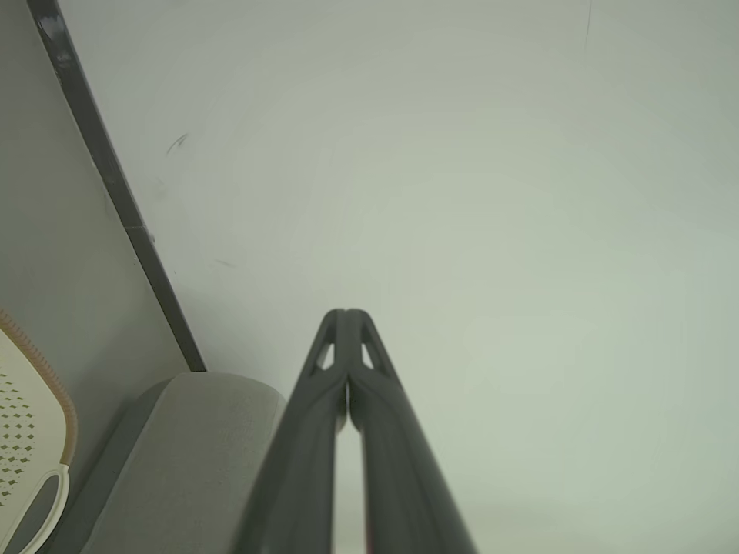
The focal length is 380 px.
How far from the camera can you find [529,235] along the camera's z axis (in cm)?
77.0

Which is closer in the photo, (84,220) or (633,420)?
(84,220)

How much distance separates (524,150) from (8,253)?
33.95 inches

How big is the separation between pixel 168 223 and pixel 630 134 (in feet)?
2.924

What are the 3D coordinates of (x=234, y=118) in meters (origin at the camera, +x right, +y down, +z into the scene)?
(-0.240, -0.283, 0.660)

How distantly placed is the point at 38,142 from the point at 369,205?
1.887 feet

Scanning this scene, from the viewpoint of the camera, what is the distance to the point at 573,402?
3.228ft

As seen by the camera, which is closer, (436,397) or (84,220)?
(84,220)

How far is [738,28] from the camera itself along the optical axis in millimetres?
610

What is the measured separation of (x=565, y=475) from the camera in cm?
112.8

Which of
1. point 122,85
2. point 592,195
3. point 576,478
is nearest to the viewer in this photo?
point 122,85

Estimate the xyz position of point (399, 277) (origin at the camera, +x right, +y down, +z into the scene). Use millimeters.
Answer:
(63, 2, 814)

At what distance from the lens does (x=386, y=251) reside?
0.788m

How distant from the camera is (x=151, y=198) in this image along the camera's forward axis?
716mm

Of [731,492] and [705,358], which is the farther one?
[731,492]

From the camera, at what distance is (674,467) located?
1.129m

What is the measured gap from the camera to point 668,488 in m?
1.182

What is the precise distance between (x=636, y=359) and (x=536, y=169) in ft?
1.873

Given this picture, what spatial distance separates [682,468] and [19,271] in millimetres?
1745

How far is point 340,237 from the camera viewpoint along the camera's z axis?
77.2cm

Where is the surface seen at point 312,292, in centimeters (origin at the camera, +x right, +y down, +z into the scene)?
(-12.7, 3.6, 82.8)

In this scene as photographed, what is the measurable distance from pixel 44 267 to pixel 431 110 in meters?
0.710

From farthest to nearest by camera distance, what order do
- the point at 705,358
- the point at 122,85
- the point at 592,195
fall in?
1. the point at 705,358
2. the point at 592,195
3. the point at 122,85
